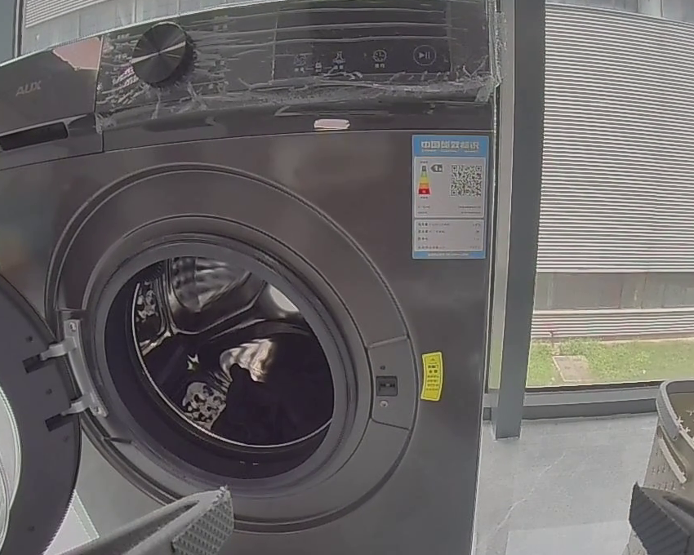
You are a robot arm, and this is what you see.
How far off is the spot at pixel column 63, row 357 from the spot at pixel column 545, row 317?
a: 104 cm b: 64 cm c: 40 cm
a
What distance is the spot at pixel column 545, row 317 from the camera at?
a: 212 cm b: 104 cm c: 433 cm
b
Of the spot at pixel column 556, row 326 and the spot at pixel column 615, row 14, which lies nearer to the camera?
a: the spot at pixel column 615, row 14 b: the spot at pixel column 556, row 326
a
Is the spot at pixel column 588, row 277 located more distant from the camera compared to the spot at pixel column 63, row 357?
a: Yes b: No
a
Kindly provide the distance between the spot at pixel column 615, row 14 and the spot at pixel column 556, row 326.
a: 156 cm b: 82 cm
b
Pick the nearer of the spot at pixel column 424, row 256 and the spot at pixel column 526, row 252.
a: the spot at pixel column 424, row 256 b: the spot at pixel column 526, row 252
a
